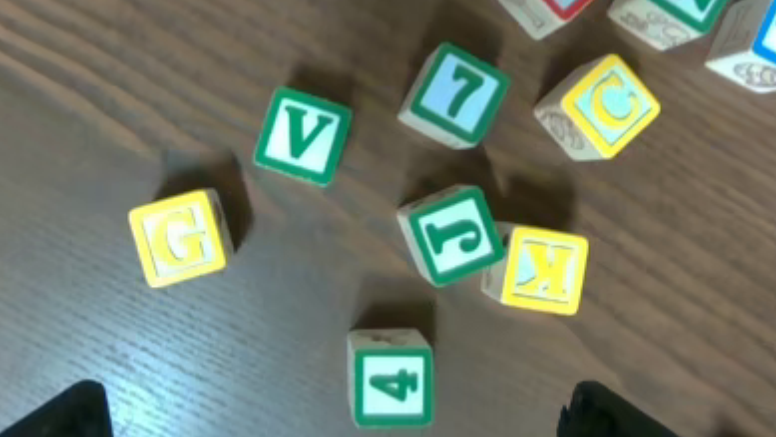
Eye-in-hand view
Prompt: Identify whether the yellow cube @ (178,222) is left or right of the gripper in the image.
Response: left

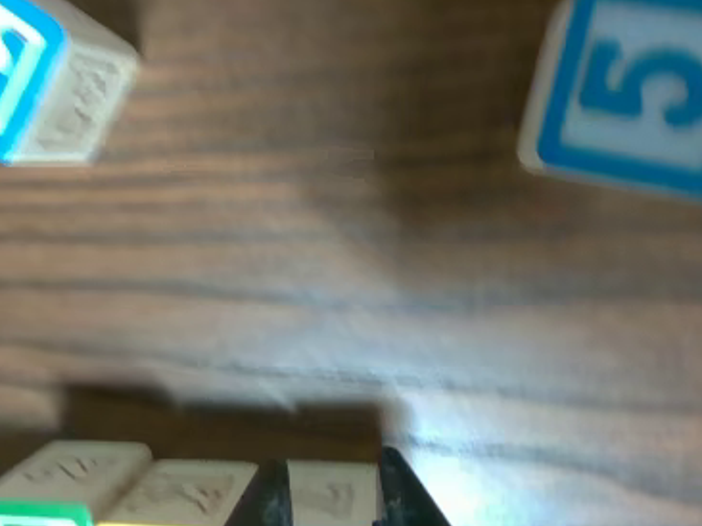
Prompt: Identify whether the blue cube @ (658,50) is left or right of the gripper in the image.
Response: right

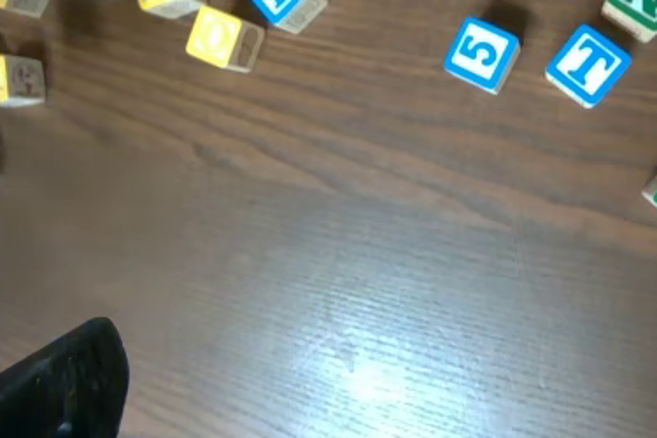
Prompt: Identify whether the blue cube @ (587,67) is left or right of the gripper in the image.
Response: right

